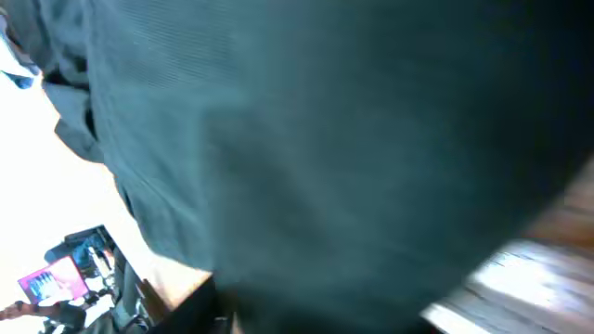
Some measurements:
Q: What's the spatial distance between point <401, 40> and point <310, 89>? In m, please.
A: 0.028 metres
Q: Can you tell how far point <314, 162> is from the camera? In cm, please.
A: 8.9 centimetres
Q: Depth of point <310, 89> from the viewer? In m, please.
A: 0.085 metres
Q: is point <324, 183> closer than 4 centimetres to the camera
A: no
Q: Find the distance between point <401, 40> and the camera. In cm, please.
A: 6.6 centimetres
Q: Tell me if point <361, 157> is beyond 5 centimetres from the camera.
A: yes
